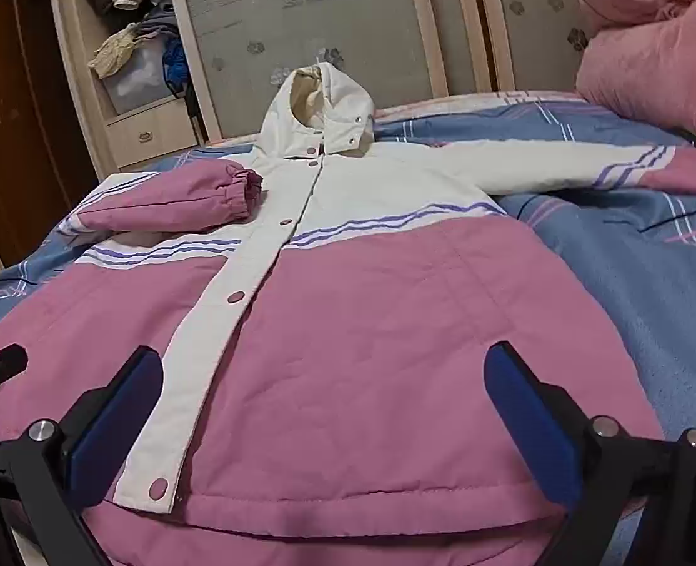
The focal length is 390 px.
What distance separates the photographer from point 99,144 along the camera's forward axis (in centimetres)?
129.5

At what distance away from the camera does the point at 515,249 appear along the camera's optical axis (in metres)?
0.27

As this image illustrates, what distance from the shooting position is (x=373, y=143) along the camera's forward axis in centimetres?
61.8

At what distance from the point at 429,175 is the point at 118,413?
0.41m

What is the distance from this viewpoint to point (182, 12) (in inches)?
38.26

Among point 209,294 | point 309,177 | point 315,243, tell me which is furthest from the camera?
point 309,177

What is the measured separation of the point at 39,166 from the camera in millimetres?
1664

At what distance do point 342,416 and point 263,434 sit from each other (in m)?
0.04

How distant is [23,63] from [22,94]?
205 millimetres

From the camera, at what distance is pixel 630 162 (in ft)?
1.14

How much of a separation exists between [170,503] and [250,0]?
4.243 ft

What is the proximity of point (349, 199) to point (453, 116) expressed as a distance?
17.54 inches

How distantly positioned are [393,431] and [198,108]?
54.47 inches

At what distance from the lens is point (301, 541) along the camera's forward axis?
153 mm

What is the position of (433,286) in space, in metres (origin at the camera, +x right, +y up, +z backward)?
(0.058, -0.003, -0.261)

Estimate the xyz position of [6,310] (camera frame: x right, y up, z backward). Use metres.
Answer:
(-0.453, -0.055, -0.365)

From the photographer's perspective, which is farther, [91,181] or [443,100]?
[91,181]

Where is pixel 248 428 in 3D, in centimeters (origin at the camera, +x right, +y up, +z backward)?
(-5.3, -8.1, -19.6)

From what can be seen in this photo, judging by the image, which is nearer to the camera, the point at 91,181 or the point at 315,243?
the point at 315,243

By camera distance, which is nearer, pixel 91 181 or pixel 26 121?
pixel 26 121

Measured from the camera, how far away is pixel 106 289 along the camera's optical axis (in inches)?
13.43

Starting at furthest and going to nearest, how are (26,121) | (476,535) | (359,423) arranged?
(26,121), (359,423), (476,535)

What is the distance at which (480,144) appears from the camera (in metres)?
0.50
